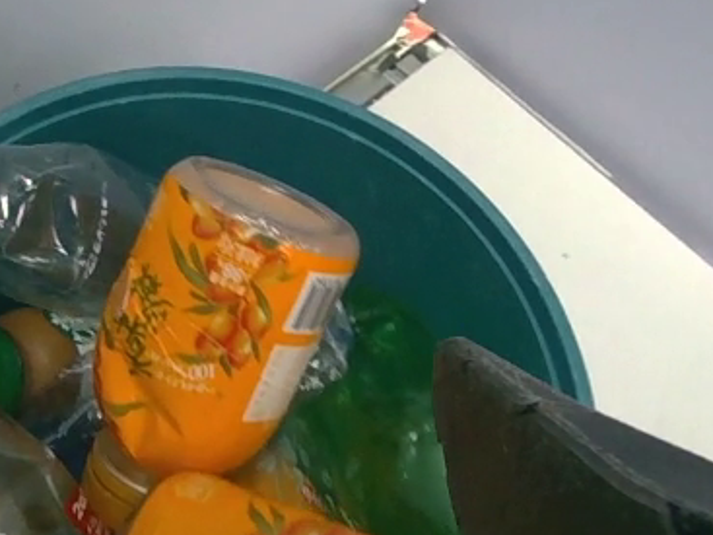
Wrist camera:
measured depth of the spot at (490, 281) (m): 0.33
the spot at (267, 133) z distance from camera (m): 0.33
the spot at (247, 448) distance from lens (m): 0.25
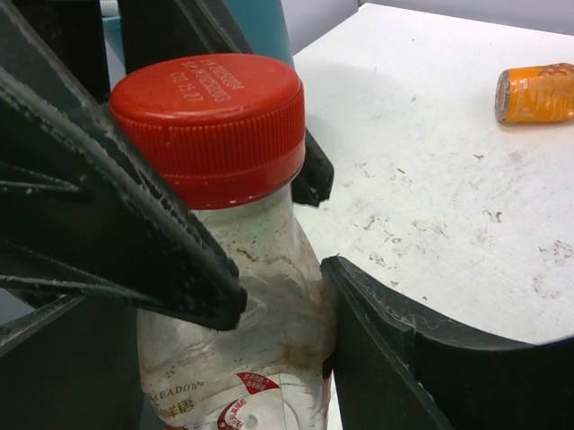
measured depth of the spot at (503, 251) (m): 0.41
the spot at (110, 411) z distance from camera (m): 0.09
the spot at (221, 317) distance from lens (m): 0.07
